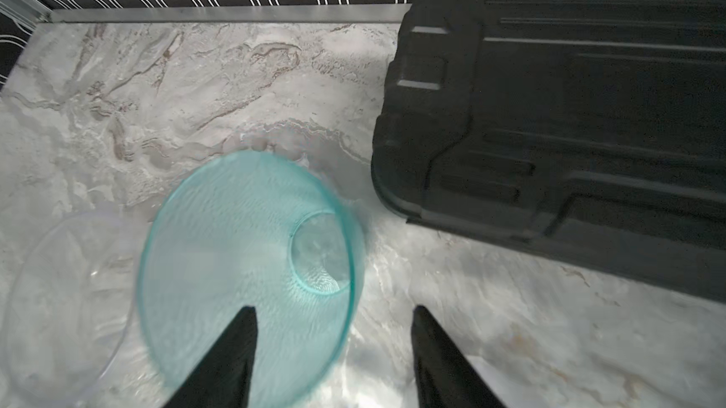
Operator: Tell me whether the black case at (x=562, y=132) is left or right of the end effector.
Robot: It's right for the black case at (x=562, y=132).
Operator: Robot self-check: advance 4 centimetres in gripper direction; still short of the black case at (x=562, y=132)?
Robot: yes
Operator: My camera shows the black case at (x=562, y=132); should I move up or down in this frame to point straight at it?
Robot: Move up in the image.
